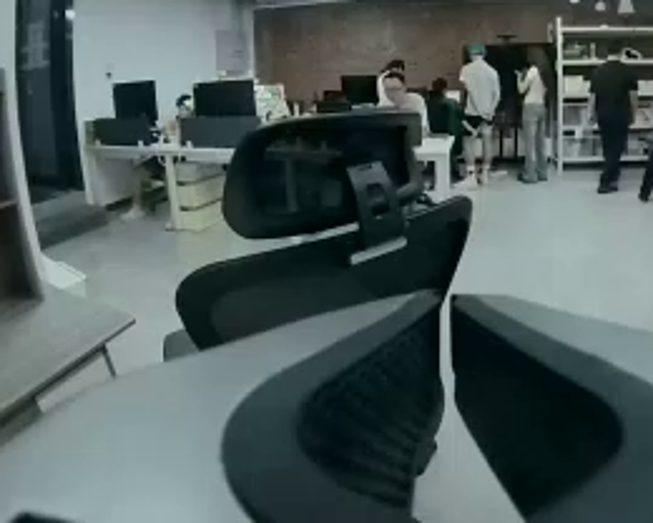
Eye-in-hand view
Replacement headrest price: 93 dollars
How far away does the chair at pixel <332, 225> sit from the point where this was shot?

Roughly 0.60 m from the viewpoint.

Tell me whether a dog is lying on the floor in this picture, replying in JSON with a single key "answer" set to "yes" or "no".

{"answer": "no"}

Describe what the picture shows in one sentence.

A dark office chair with a headrest stands in the foreground of an open office, with desks, monitors, white shelves and several people near a brick wall in the background.

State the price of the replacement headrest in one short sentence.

The replacement headrest costs 93 dollars.

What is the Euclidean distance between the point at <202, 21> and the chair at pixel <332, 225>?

Somewhere around 5.69 m.

